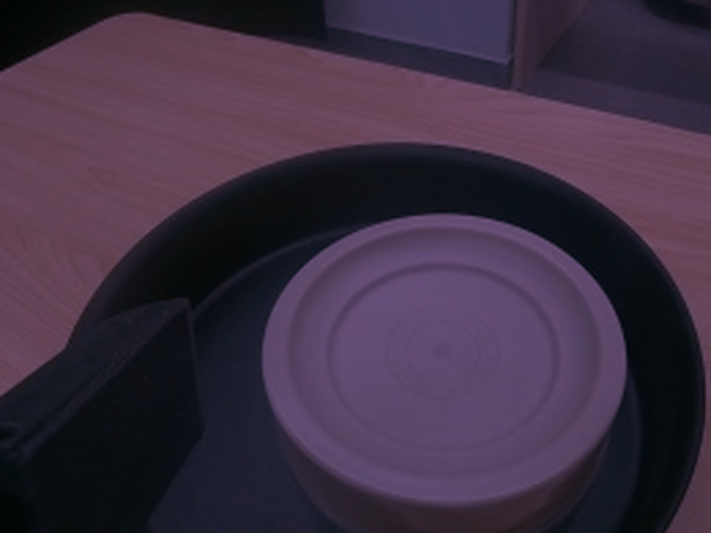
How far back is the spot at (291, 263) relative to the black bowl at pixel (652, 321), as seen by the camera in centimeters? 8.0 centimetres.
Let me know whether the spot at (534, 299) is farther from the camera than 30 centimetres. No.
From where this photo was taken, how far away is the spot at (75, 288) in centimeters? 30.0 centimetres.
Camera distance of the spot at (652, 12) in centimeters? 177.0 centimetres.
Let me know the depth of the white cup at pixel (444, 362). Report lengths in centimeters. 13.1 centimetres.
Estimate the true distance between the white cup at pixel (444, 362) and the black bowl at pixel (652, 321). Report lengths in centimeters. 10.5 centimetres.
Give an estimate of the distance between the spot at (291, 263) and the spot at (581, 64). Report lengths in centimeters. 157.6 centimetres.
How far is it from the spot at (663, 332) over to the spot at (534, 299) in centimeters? 8.0 centimetres.
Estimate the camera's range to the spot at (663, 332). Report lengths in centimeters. 18.8 centimetres.
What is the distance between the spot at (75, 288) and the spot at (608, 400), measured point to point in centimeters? 26.3 centimetres.
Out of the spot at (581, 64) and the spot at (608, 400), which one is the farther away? The spot at (581, 64).
